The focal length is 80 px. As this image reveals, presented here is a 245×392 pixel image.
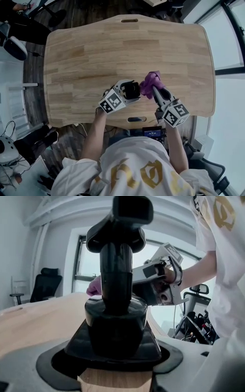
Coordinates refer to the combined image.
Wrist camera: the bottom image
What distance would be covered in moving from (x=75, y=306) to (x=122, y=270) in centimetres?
41.1

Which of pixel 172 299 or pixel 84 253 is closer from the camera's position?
pixel 172 299

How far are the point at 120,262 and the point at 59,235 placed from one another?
1.831 m

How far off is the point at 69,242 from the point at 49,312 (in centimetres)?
138.9

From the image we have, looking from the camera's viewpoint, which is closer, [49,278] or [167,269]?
[167,269]

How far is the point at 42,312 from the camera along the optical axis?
222 millimetres

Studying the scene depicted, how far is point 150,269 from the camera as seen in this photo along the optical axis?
5.75 inches

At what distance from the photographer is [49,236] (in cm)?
95.2

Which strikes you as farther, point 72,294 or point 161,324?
point 161,324

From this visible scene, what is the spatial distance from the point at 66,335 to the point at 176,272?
324 mm

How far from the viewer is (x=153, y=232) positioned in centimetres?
100.3

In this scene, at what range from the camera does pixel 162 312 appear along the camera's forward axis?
4.706 feet

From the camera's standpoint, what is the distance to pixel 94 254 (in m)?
1.336

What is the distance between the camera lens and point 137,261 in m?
1.352

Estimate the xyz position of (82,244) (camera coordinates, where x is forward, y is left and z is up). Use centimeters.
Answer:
(127.5, 78.2, 101.9)

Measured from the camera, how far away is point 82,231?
42.77 inches

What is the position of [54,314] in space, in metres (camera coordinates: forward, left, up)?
(0.245, 0.289, -0.087)
